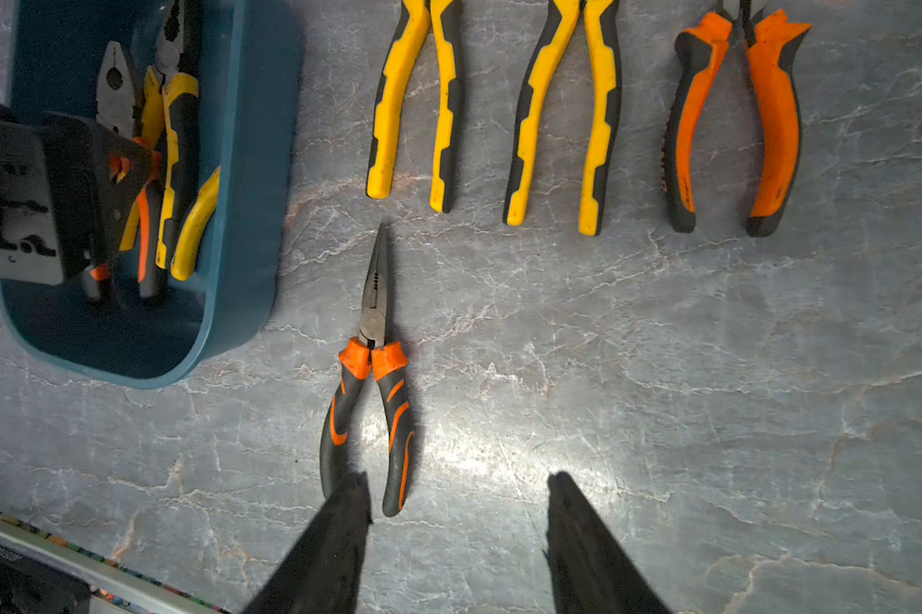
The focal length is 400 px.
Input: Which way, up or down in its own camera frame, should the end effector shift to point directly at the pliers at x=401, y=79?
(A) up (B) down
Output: A
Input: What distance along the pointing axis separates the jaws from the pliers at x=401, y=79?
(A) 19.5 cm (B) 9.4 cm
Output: A
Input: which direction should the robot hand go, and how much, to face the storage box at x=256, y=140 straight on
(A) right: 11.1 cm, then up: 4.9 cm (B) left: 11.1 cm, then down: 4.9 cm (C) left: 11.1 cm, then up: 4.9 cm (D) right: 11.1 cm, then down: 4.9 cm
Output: C
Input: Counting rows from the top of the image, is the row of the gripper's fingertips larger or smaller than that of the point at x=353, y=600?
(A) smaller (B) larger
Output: A
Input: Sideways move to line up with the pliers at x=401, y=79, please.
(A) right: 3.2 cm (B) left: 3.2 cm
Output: B
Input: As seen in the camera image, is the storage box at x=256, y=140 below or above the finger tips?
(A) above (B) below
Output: A
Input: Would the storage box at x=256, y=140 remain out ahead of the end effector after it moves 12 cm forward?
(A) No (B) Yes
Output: B
